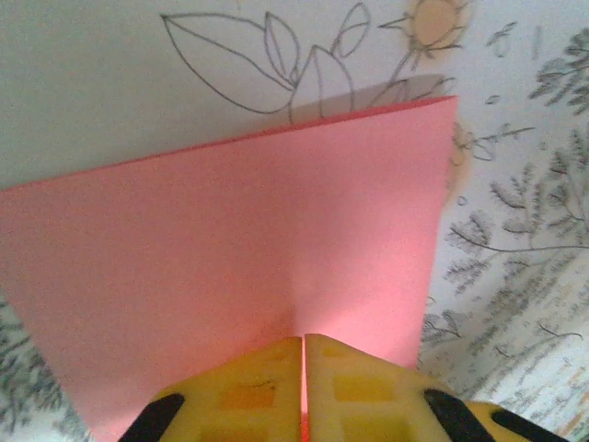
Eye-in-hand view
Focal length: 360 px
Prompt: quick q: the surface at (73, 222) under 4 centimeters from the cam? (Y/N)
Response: N

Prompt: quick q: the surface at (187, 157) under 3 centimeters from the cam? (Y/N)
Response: N

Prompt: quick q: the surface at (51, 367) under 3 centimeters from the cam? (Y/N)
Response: N

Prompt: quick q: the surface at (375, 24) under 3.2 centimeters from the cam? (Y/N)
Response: N

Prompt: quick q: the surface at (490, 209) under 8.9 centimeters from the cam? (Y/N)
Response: N

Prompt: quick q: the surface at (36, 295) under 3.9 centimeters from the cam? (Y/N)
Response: N

